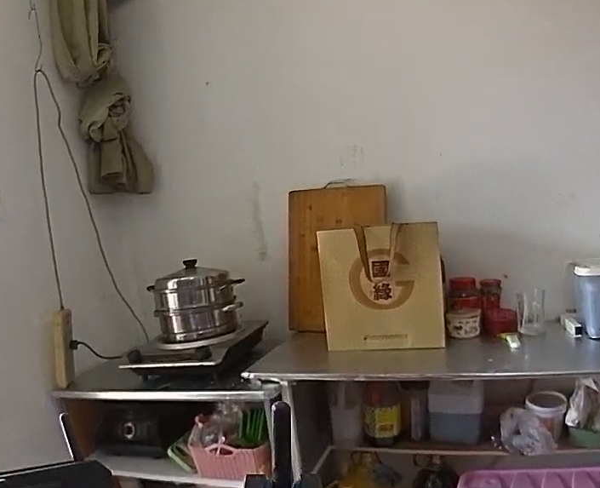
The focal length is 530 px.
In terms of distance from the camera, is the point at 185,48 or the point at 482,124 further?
the point at 185,48

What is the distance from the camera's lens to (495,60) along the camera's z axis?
4.702 ft

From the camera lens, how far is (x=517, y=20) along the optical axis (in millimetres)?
1399

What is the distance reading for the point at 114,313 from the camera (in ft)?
5.583

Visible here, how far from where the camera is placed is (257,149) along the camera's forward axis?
1.686 meters

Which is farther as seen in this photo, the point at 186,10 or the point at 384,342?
the point at 186,10

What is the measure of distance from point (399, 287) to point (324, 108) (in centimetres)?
63.7

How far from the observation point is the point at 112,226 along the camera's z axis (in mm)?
1764

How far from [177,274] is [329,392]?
55.4 cm

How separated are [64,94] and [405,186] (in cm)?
113.2

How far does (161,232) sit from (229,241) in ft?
0.861

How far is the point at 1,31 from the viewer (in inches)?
52.51

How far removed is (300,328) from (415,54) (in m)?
0.926

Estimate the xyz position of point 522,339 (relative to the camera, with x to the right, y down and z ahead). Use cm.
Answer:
(58.2, 22.5, 126.3)

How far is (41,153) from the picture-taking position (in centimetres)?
148.0

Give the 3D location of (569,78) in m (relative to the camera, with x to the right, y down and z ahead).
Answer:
(0.788, -0.528, 1.363)

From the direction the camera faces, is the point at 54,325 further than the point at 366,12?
No

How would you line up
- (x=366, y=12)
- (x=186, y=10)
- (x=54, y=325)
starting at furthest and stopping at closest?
(x=186, y=10)
(x=366, y=12)
(x=54, y=325)

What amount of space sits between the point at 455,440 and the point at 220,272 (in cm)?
83.2

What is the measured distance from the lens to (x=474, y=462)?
141.3 centimetres

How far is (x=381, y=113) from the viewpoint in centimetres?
155.6

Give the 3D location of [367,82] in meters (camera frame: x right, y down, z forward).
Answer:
(0.206, -0.506, 1.562)

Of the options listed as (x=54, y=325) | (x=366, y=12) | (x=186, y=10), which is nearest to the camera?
(x=54, y=325)
